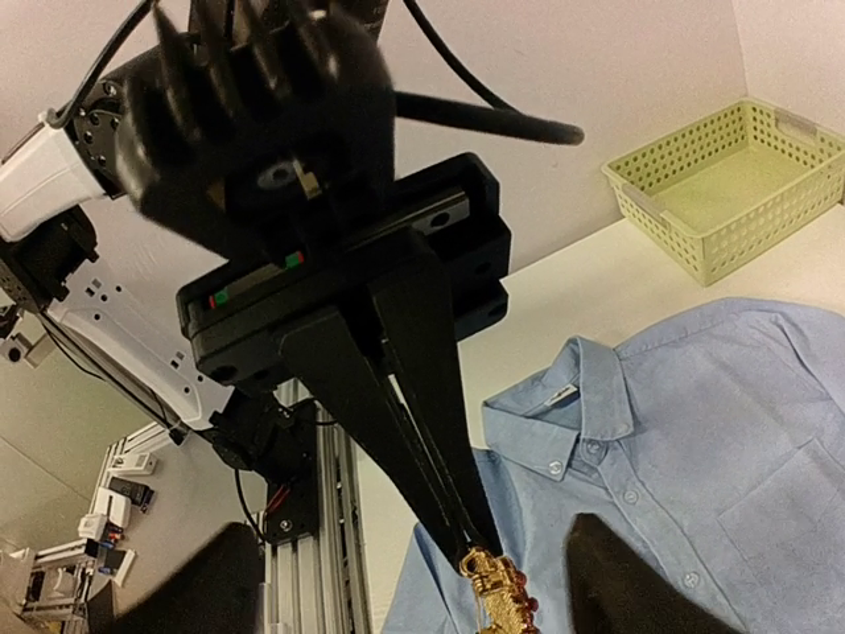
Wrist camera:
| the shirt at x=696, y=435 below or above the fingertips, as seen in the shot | above |
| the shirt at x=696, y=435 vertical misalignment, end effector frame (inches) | down by 5.9 |
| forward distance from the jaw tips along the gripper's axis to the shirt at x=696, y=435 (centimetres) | 19.0 |
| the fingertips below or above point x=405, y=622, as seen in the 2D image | above |
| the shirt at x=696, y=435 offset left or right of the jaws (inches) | right by 9.8 |
